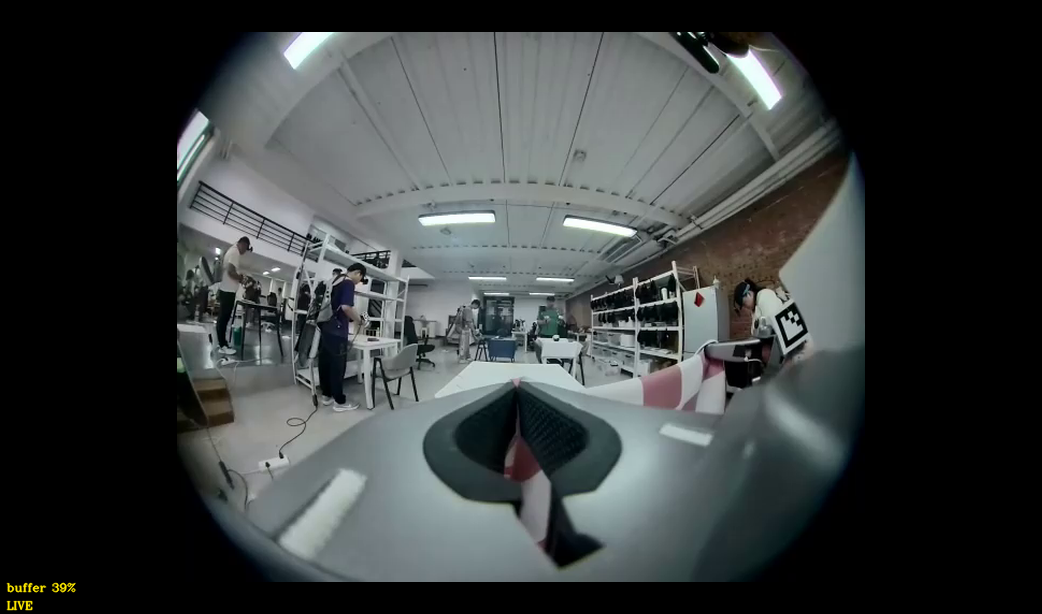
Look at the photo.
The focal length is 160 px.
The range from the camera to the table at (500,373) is 3.2ft.
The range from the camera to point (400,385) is 5.9ft.
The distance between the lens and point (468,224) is 9.6ft.
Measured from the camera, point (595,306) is 14.7ft away.
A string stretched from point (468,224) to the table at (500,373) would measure 9.5ft.
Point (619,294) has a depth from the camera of 11.1ft.
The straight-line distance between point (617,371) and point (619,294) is 5.7ft.
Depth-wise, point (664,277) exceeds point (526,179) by 1.3ft.
